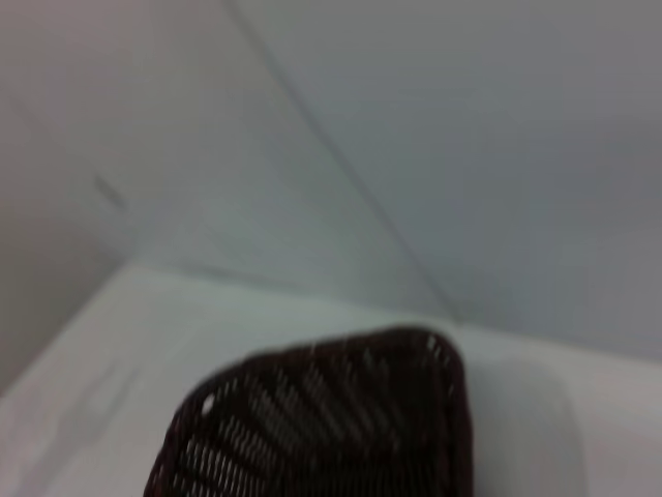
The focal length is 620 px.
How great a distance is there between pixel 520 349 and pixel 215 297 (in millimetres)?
371

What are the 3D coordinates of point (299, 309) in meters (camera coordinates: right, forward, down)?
(-0.037, 0.594, 0.056)

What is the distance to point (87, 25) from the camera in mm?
424

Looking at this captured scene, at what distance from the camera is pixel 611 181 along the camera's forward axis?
286 millimetres

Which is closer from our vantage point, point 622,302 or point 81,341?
point 622,302

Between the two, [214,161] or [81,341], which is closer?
[214,161]

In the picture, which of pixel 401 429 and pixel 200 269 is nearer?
pixel 401 429

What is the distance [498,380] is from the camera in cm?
42.1

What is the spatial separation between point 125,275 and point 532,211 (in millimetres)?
666

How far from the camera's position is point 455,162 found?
12.96 inches

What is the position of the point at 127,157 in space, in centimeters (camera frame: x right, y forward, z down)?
(-18.5, 55.6, -8.1)

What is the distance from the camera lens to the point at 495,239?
0.361 meters

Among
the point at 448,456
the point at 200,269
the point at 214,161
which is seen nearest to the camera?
the point at 448,456

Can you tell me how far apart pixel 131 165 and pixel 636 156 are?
42.9 centimetres

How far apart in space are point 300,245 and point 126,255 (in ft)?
1.251

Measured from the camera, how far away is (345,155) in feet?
1.238

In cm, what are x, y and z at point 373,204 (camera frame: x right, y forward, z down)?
(2.3, 40.1, -2.9)

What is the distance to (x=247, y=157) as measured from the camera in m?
0.441

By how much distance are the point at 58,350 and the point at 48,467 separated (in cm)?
21.0

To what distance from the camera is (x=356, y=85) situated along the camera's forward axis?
325 mm

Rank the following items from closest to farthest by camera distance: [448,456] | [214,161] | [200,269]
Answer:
[448,456] < [214,161] < [200,269]

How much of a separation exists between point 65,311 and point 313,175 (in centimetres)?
72.9

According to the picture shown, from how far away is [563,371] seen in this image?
400 mm
